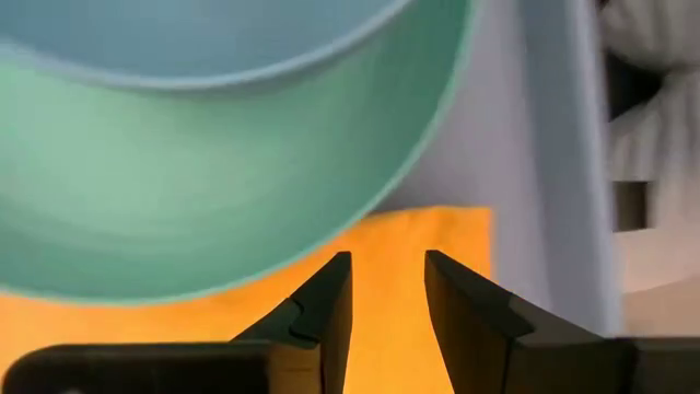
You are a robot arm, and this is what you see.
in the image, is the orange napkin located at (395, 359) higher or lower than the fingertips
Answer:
The orange napkin located at (395, 359) is lower in the image.
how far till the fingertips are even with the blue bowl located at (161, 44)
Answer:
That'd be 6cm.
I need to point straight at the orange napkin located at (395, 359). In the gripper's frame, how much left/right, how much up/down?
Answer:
It's 1cm right and 7cm down in the gripper's frame.
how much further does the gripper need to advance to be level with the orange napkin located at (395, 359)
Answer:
I'd say 3cm.
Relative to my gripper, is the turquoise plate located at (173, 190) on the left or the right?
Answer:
Left, judging by the image.
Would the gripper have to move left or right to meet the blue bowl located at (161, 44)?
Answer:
Left, judging by the image.
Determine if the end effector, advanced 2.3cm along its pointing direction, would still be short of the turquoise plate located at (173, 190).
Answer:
yep
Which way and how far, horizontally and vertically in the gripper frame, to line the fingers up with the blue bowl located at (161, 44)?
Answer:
The alignment correction needed for the blue bowl located at (161, 44) in the gripper's frame is 9cm left and 7cm up.
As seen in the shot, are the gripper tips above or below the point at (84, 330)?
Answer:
The gripper tips appear above the point at (84, 330) in the shot.
